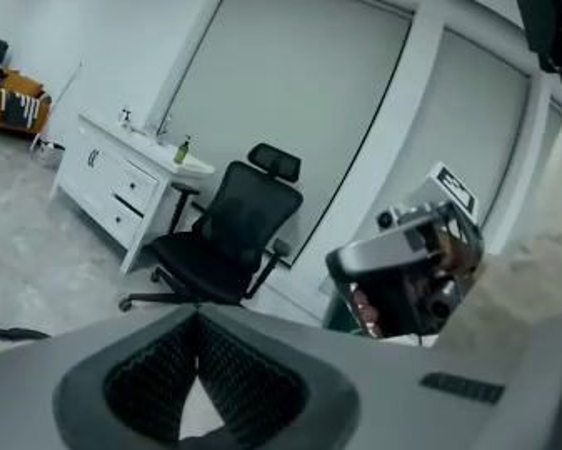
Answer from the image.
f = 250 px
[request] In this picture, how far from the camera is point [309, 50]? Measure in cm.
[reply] 165.1 cm
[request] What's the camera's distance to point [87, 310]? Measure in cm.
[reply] 95.1 cm
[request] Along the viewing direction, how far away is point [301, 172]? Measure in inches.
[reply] 70.2 in
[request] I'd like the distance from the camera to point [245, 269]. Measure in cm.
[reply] 146.8 cm
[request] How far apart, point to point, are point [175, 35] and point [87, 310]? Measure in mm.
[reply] 2129 mm
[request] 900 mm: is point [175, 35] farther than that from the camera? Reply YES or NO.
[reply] YES
